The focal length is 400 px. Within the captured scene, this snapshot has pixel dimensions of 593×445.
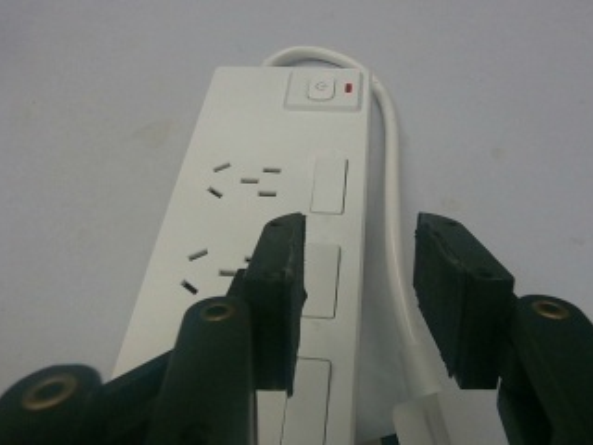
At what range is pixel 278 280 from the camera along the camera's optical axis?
0.247 ft

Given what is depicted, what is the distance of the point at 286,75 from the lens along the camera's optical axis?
21.1cm

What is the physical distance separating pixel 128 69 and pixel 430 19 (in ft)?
0.66

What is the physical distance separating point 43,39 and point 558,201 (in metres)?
0.34

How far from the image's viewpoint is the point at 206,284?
0.16m

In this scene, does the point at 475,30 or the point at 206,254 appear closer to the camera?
the point at 206,254

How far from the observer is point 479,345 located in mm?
71

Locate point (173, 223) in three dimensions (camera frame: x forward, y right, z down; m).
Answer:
(0.173, -0.051, 0.000)

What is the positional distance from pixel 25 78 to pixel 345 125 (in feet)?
0.72

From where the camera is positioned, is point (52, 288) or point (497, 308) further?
point (52, 288)

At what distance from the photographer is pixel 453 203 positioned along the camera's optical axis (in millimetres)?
191

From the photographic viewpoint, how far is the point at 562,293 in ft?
0.53

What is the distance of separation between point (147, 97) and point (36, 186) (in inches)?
3.12

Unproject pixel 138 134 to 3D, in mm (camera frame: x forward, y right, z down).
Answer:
(236, -90, -50)

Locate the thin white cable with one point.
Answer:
(393, 186)

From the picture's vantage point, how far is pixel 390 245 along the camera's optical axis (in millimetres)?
161

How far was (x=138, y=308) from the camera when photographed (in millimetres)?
154

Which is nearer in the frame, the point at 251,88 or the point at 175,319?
the point at 175,319
